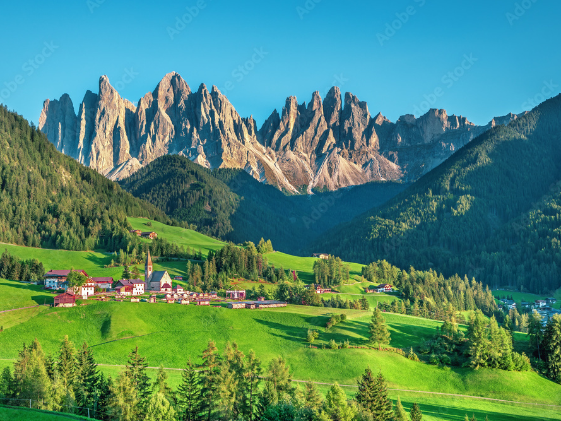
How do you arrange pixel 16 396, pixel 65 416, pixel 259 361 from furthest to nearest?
pixel 259 361
pixel 16 396
pixel 65 416

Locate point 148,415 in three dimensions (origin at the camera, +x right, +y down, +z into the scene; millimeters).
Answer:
(-13267, 20583, 55759)

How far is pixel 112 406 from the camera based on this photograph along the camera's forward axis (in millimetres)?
59647

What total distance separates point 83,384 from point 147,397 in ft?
30.3

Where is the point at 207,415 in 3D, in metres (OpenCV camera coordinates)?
(-8.64, 24.14, 65.56)

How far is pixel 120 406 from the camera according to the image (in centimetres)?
5898

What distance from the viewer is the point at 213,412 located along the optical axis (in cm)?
6526

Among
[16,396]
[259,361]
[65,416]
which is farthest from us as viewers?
[259,361]

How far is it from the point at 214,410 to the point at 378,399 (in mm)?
19897

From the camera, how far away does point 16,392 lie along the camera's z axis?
60.7 meters

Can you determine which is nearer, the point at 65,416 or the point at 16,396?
the point at 65,416

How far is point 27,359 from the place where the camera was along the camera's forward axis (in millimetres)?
65310

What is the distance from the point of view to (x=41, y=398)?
195 feet

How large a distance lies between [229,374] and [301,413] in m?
10.8

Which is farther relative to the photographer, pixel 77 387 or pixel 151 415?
pixel 77 387

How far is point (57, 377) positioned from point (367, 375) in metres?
37.3

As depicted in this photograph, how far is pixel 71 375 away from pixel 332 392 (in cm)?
3189

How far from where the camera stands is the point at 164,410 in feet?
184

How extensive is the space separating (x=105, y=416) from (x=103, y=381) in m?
4.94

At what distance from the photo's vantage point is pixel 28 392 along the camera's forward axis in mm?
59837

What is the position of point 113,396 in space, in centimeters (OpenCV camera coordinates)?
(-1825, 2035, 6064)

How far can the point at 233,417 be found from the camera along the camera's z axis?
2542 inches
